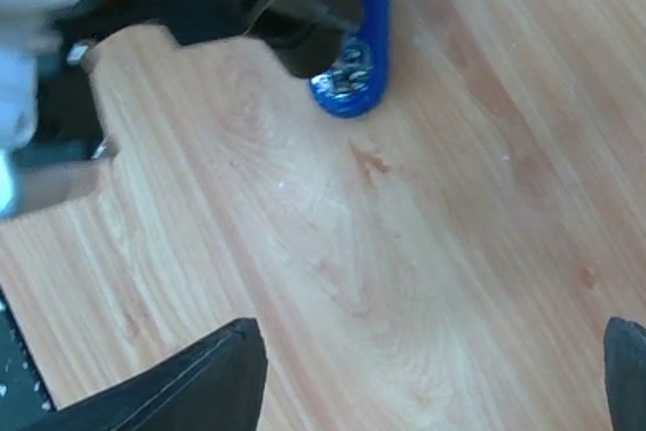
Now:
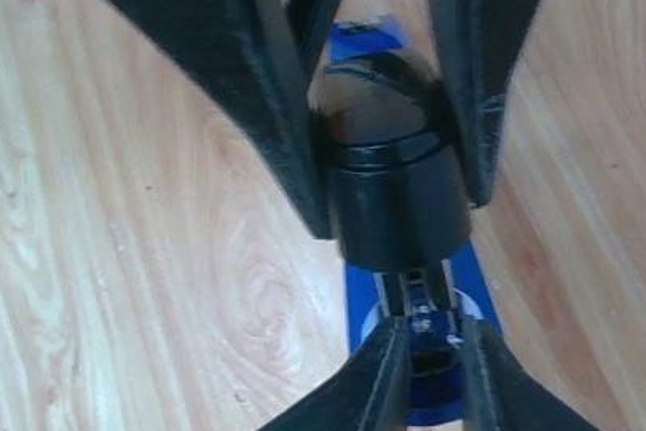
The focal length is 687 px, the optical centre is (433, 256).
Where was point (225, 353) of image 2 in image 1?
[218, 133]
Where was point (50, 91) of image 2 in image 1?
out of view
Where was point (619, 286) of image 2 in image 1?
[515, 23]
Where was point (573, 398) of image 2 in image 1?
[486, 119]
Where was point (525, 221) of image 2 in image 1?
out of view
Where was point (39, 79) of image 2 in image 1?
out of view
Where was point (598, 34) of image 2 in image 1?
out of view
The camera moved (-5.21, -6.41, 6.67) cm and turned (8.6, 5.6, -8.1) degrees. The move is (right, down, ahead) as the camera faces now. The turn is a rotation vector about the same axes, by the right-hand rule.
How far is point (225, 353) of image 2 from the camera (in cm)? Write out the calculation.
Match in image 1: (218, 133)
Lens distortion: small
Without the rotation = (218, 133) rotated by (-8.6, -5.6, 8.1) degrees = (160, 201)
Shift in y = 201 − 353 = -152 px
Pixels from centre = 201 − 256 = -55 px
Depth = (focal length × move down − pixels from centre × move ahead) ÷ shift = (687 × (-6.41) − (-55) × 6.67) ÷ (-152) = (-4403.67 − (-366.85)) ÷ (-152) = -4036.82 ÷ (-152) = 26.6 cm
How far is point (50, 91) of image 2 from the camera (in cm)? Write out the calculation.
Match in image 1: out of view, so can't triangulate
Depth ≈ 29.5 cm
